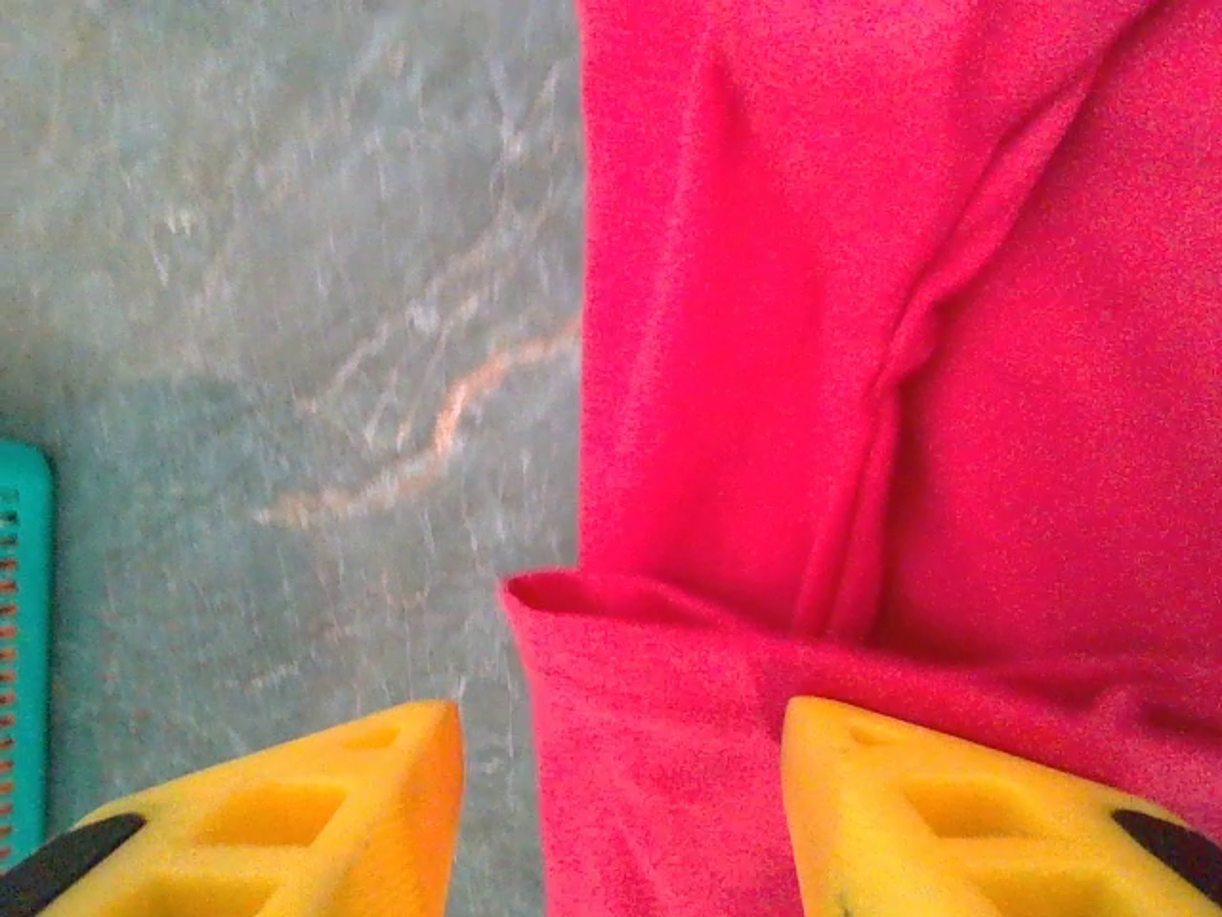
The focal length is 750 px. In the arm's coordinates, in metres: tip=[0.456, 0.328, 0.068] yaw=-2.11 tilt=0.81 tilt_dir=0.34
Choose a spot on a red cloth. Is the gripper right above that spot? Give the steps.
Red cloth: at (902, 390)
Spot straight below the gripper: (699, 700)
Error right in the picture ~ 0.025 m
Error up in the picture ~ 0.044 m
Picture right, in the arm's axes = (cos(yaw), sin(yaw)) = (cos(-2.11), sin(-2.11)) = (-0.513, -0.858)
Picture up, in the arm's axes = (-sin(yaw), cos(yaw)) = (0.858, -0.513)
Move = error right * picture right + error up * picture up = 0.025 * (-0.513, -0.858) + 0.044 * (0.858, -0.513) = (0.025, -0.044) m
Target = tip + move = (0.456, 0.328) + (0.025, -0.044) = (0.481, 0.284) m
Length of the move = sqrt(0.025**2 + (-0.044)**2) = 0.051 m
Lined up (within 0.02 m)? 0.051 >= 0.02, so no
